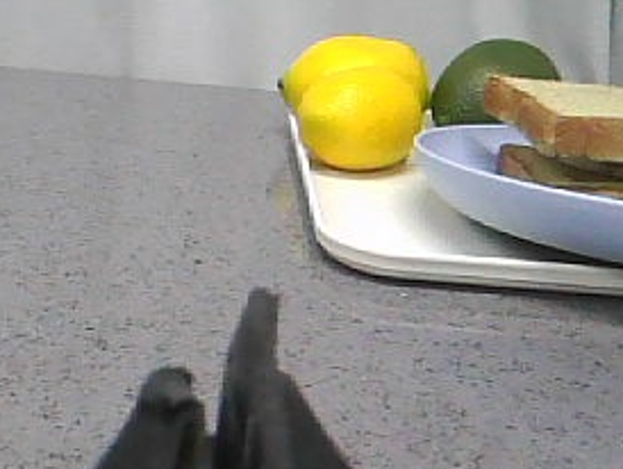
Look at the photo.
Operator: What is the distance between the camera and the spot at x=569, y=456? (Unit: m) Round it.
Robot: 0.35
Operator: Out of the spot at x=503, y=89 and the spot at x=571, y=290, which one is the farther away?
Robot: spot at x=503, y=89
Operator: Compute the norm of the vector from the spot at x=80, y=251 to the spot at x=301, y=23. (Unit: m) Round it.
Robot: 0.37
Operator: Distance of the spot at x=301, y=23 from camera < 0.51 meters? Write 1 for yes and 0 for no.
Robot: 0
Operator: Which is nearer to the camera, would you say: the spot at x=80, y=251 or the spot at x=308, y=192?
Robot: spot at x=80, y=251
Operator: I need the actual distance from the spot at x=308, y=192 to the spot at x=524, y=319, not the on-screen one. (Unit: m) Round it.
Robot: 0.13
